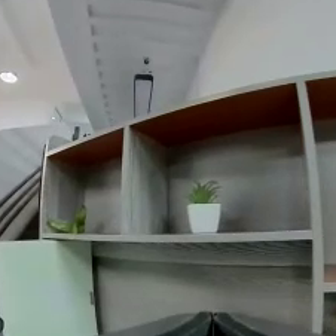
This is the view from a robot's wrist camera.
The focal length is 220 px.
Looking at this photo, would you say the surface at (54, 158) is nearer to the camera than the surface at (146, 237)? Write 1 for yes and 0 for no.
0
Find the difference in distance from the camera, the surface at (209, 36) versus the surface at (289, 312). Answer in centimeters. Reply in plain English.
The extra depth of the surface at (209, 36) over the surface at (289, 312) is 175.3cm.
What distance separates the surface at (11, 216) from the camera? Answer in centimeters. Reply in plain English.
The range from the camera to the surface at (11, 216) is 320.9cm.
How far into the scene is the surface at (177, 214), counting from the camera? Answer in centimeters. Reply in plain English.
The depth at the surface at (177, 214) is 48.6cm.
